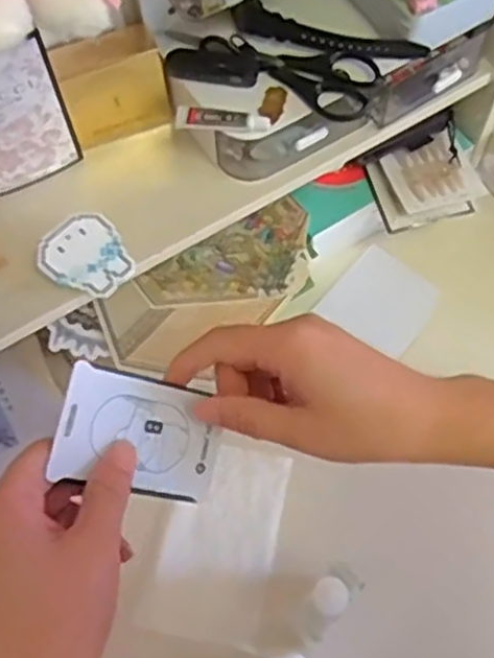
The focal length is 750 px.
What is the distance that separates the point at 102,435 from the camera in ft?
1.14

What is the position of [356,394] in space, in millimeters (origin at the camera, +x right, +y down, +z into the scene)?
(50, 29, 340)

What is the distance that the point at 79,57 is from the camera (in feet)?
1.77

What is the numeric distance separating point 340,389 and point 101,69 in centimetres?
33.8

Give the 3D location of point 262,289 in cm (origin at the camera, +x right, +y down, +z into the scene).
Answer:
(1.3, -3.3, 63.1)

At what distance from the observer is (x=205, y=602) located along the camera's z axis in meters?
0.59

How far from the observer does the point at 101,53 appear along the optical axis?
1.788 feet

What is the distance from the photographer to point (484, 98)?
647 millimetres

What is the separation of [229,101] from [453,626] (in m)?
0.43

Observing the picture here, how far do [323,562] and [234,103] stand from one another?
354 mm

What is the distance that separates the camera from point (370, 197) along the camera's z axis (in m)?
0.68

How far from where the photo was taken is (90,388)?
34.4 centimetres

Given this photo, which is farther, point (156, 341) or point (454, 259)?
point (454, 259)

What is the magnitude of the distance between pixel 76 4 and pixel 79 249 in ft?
0.87

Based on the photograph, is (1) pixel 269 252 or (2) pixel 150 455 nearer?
(2) pixel 150 455

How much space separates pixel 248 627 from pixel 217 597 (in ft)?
0.10

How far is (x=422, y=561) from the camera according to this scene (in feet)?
1.95

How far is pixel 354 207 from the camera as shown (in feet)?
2.26

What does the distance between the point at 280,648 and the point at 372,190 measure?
0.39 metres

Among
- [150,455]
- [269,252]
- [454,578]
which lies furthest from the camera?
[269,252]

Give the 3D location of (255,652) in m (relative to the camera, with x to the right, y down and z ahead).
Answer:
(0.007, 0.240, 0.573)

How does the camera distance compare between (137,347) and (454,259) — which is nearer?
(137,347)

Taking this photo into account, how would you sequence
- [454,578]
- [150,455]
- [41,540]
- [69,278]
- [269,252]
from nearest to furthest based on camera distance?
[41,540] < [150,455] < [69,278] < [454,578] < [269,252]
